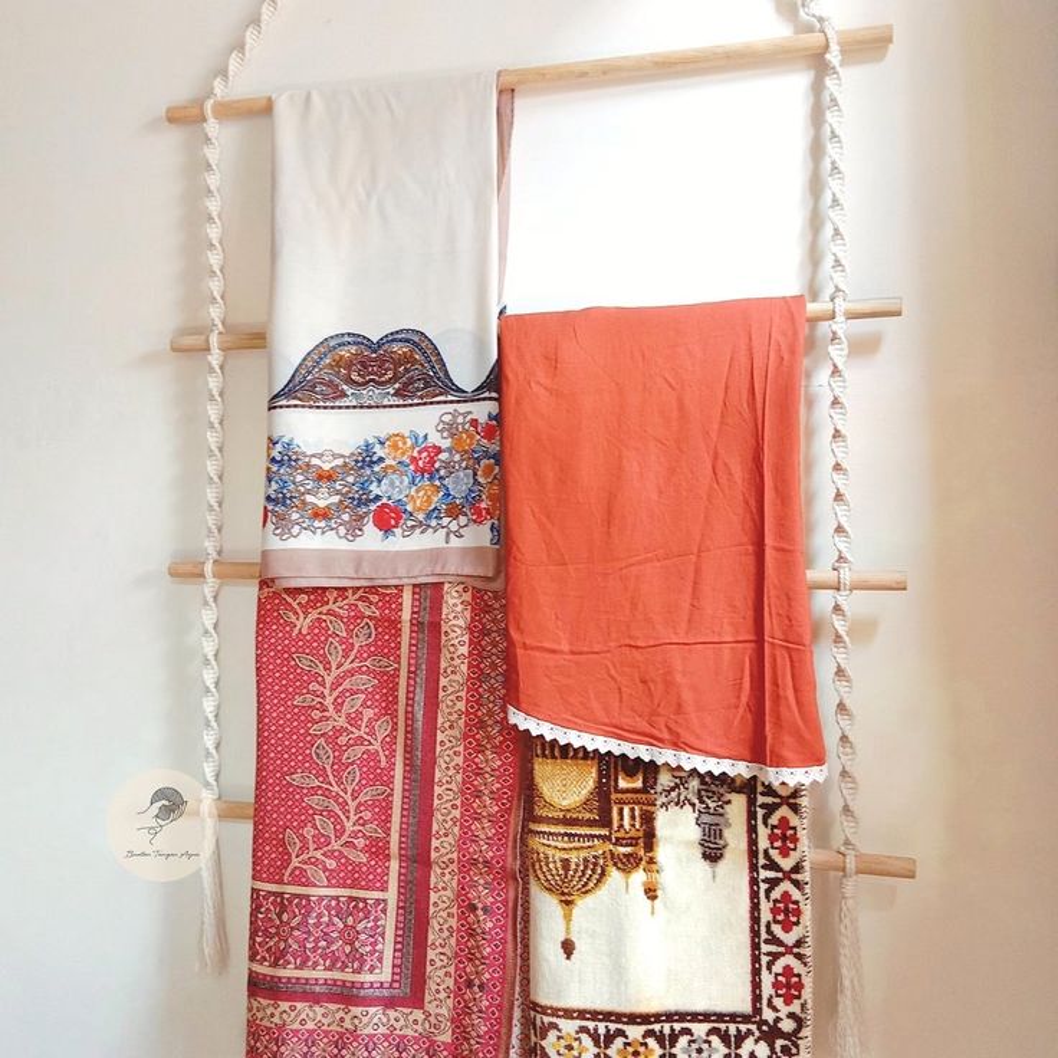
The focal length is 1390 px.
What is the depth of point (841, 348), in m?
1.68
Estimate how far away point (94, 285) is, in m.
1.96
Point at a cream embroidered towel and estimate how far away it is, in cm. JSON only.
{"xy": [383, 335], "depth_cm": 176.9}
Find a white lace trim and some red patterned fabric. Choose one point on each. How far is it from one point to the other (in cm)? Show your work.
White lace trim: pixel (663, 755), depth ≈ 163.7 cm
Red patterned fabric: pixel (381, 825), depth ≈ 174.7 cm
Offset in the image plane ≈ 35.8 cm
Depth offset = 174.7 - 163.7 = 11.0 cm
Distance = √(offset in the image plane² + depth offset²) = √(35.8² + 11.0²) = 37.5 cm
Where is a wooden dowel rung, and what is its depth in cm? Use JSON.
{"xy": [812, 577], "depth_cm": 167.5}
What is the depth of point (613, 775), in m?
1.68
